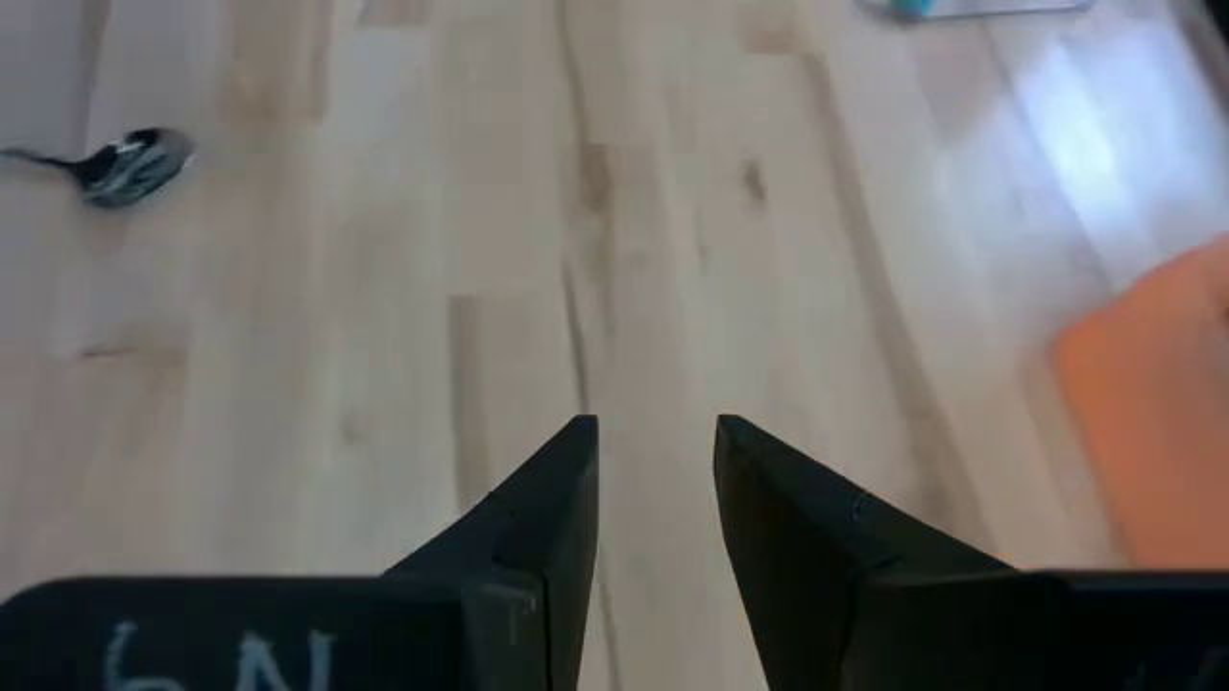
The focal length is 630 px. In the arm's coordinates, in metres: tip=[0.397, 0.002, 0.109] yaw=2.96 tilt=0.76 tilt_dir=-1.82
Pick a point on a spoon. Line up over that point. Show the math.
Spoon: pixel (143, 160)
Going straight down, the gripper lands at: (618, 522)
Error right in the image ≈ -0.179 m
Error up in the image ≈ 0.125 m
Image right, in the arm's axes = (cos(yaw), sin(yaw)) = (cos(2.96), sin(2.96)) = (-0.984, 0.181)
Image up, in the arm's axes = (-sin(yaw), cos(yaw)) = (-0.181, -0.984)
Move = error right · image right + error up · image up = -0.179 · (-0.984, 0.181) + 0.125 · (-0.181, -0.984) = (0.154, -0.155) m
Goal = tip + move = (0.397, 0.002) + (0.154, -0.155) = (0.551, -0.153) m
Length of the move = √(0.154² + (-0.155)²) = 0.218 m
Already lined up (within 0.02 m)? 0.218 ≥ 0.02, so no
